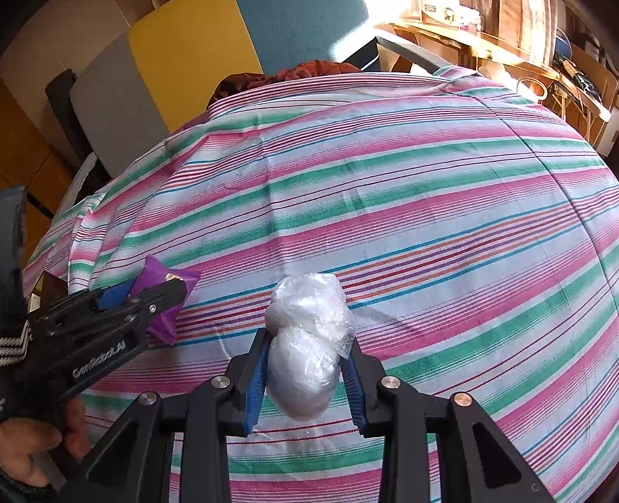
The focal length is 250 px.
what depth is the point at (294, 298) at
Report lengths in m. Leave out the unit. 0.105
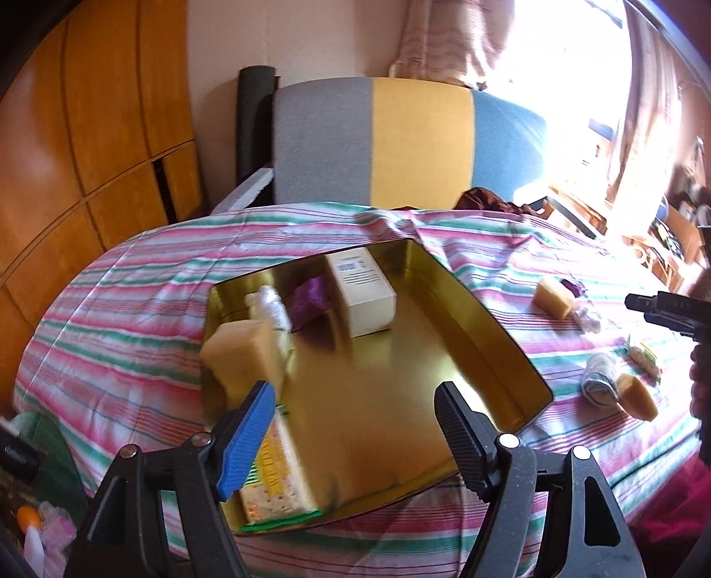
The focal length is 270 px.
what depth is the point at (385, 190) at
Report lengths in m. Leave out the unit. 0.938
